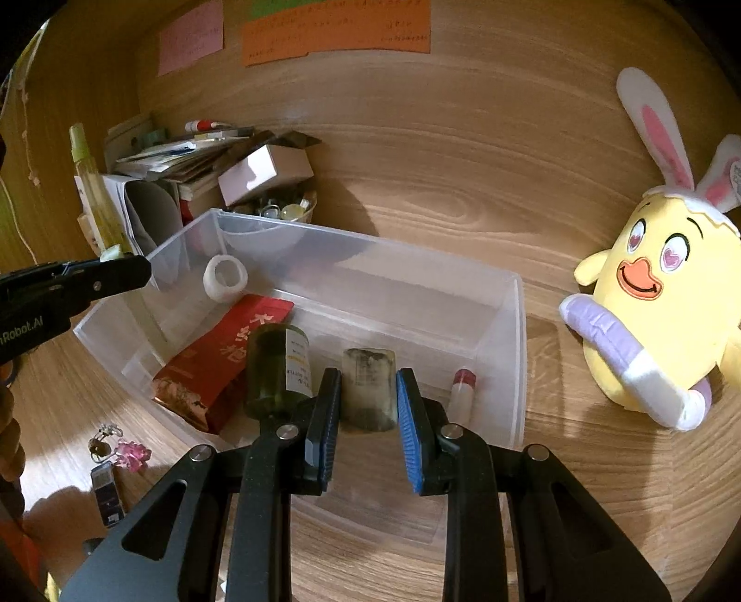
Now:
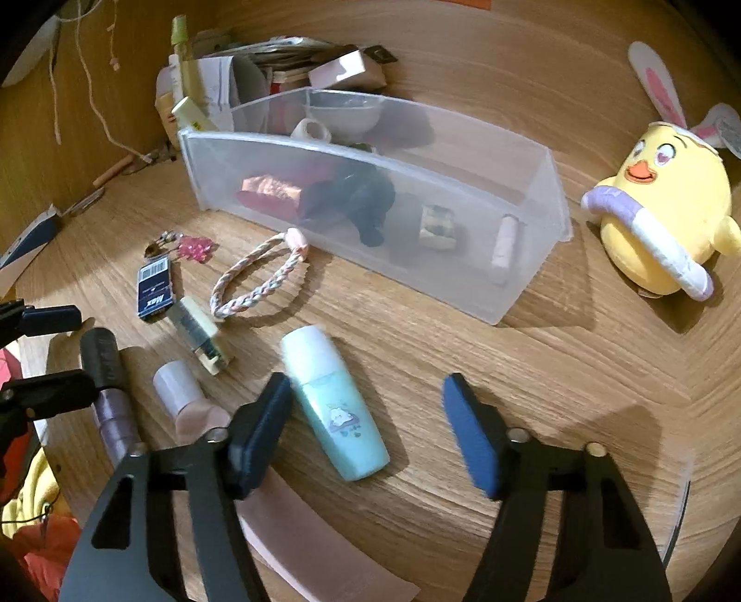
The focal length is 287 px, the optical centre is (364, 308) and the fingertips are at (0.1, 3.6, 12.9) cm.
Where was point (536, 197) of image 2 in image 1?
[495, 356]
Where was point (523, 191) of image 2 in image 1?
[482, 334]
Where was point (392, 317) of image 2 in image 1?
[319, 554]
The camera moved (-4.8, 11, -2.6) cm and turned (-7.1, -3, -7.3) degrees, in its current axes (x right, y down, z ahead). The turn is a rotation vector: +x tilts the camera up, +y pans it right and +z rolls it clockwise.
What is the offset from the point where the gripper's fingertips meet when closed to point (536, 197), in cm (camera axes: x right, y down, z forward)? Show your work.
Match in image 1: (495, 356)
Lens distortion: too large to triangulate
Depth ≈ 17.2 cm
Right of the camera ≈ 12.7 cm
Down from the camera ≈ -8.2 cm
Offset = (right, down, depth) - fingertips = (12.7, -8.2, 17.2) - (0.1, 3.6, 12.9) = (12.6, -11.8, 4.3) cm
Would closing now pinch that exact spot? no
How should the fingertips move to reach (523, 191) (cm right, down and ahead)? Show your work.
Match in image 1: (482, 334)
Lens distortion: too large to triangulate
Depth ≈ 21.8 cm
Right of the camera ≈ 14.5 cm
Down from the camera ≈ -10.6 cm
Offset = (right, down, depth) - fingertips = (14.5, -10.6, 21.8) - (0.1, 3.6, 12.9) = (14.4, -14.2, 8.9) cm
Would closing now pinch that exact spot? no
